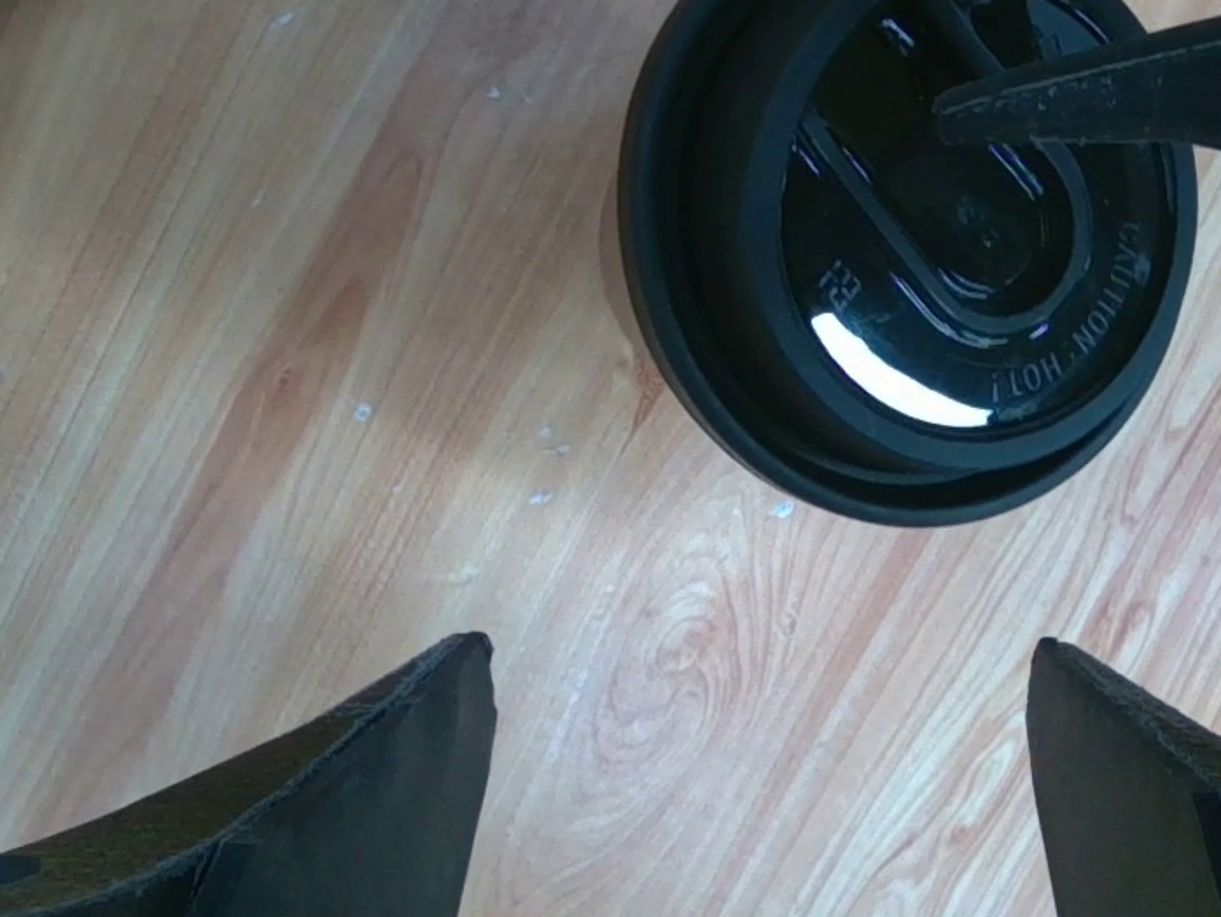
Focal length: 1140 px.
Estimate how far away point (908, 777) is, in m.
0.29
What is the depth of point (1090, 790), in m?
0.12
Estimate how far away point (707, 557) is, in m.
0.26
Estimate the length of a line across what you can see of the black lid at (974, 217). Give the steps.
Actual size ≈ 8.3 cm
Edges: (619, 180), (1190, 240)
Apparent size = √((1190 − 619)² + (240 − 180)²) = 574 px
